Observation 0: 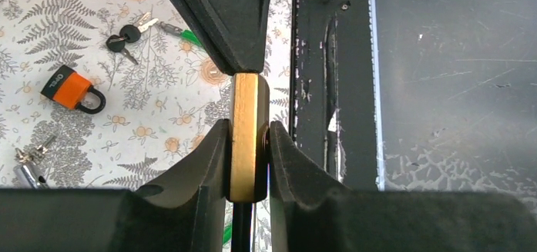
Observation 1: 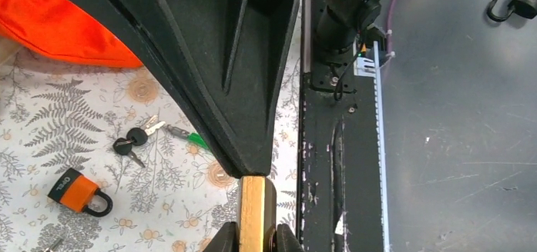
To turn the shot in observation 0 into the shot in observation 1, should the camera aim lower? No
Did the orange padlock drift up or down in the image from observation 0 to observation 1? Down
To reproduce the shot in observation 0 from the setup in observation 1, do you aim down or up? Down
